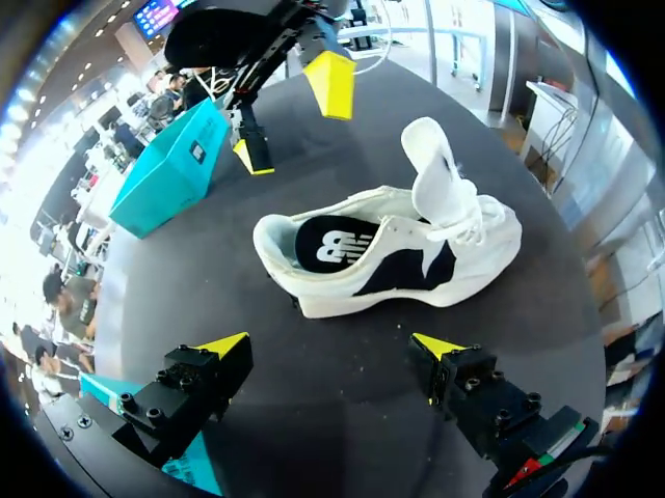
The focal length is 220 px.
Operator: How far would I have to move to get from the surface at (431, 173) to the surface at (368, 222) in a straight line? Use a full sentence.
Robot: The segment joining the surface at (431, 173) and the surface at (368, 222) has a length of 0.093 m.
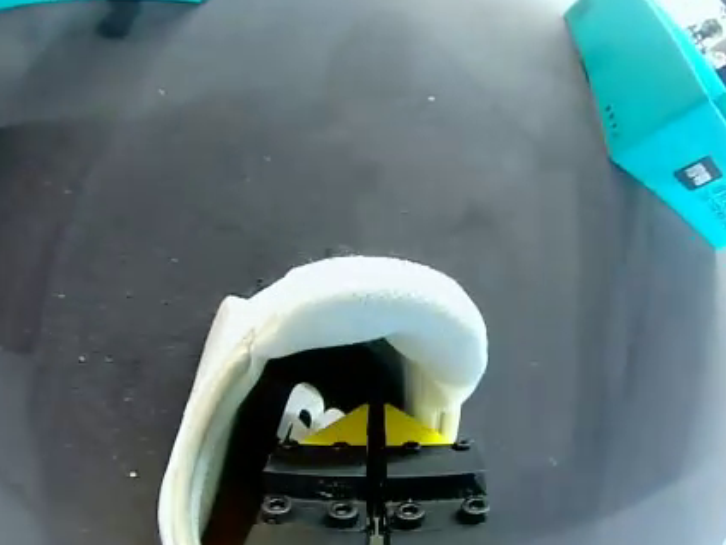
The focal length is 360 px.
Operator: How far would I have to move to get from the surface at (490, 7) to the surface at (425, 120) in a straight line? Use a full sentence.
Robot: The segment joining the surface at (490, 7) and the surface at (425, 120) has a length of 0.237 m.
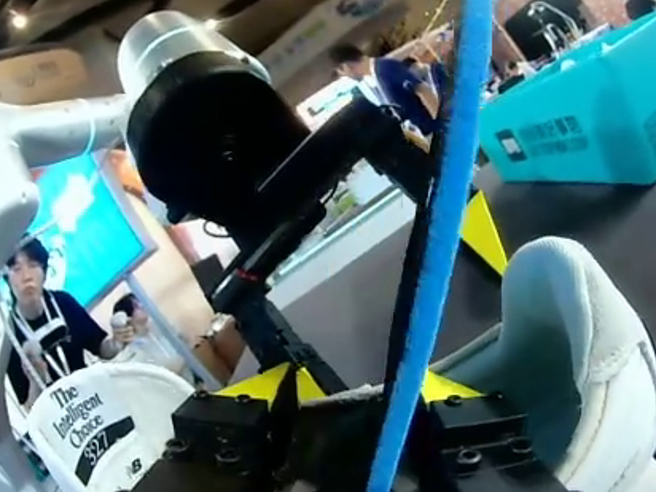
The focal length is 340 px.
Operator: How far would I have to move to get from the surface at (85, 304) to the surface at (390, 34) in a straight line? Use a full sentence.
Robot: The segment joining the surface at (85, 304) and the surface at (390, 34) has a length of 6.628 m.
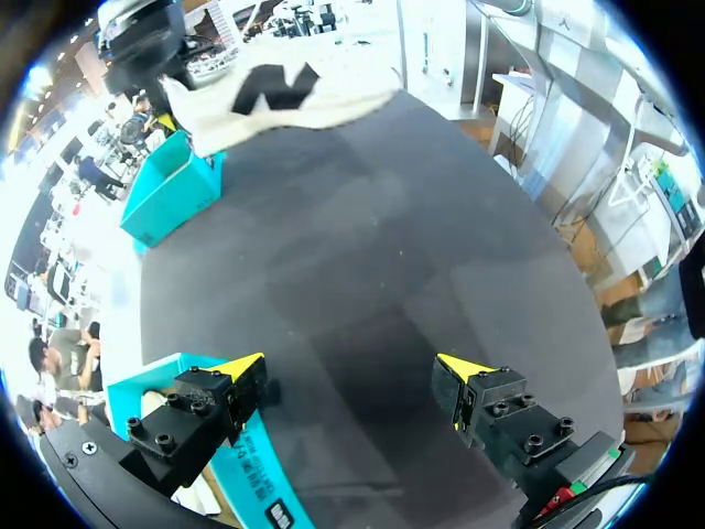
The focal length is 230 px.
Operator: How far would I have to move to get from the surface at (221, 377) to the surface at (414, 75) in a straight line? Use a full sentence.
Robot: The segment joining the surface at (221, 377) and the surface at (414, 75) has a length of 3.172 m.
